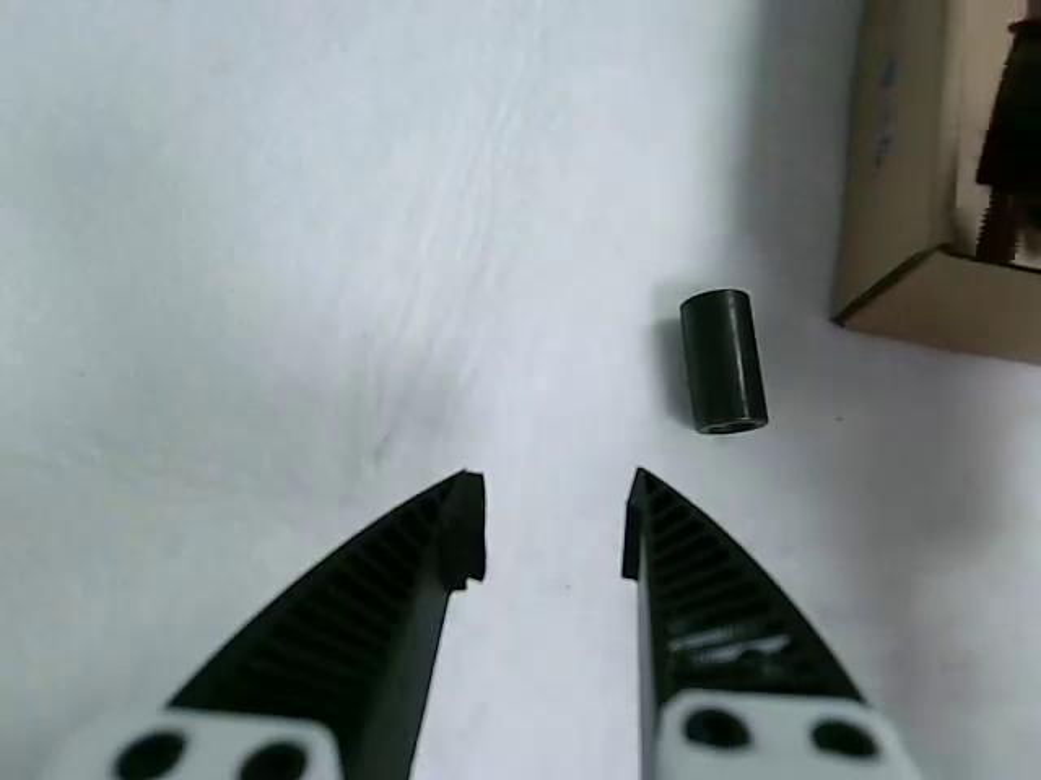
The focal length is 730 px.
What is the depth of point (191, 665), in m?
0.180
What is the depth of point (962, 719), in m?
0.178
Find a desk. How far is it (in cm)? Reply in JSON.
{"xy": [246, 244], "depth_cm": 21.2}
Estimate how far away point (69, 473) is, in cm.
19.2
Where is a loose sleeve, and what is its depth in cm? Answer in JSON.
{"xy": [724, 363], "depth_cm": 18.6}
